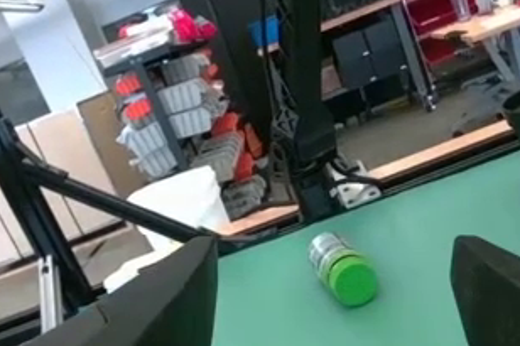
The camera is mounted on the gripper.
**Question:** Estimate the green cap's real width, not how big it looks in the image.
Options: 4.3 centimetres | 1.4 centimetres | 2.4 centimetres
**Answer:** 4.3 centimetres

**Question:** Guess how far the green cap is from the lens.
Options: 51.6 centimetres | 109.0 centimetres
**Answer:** 51.6 centimetres

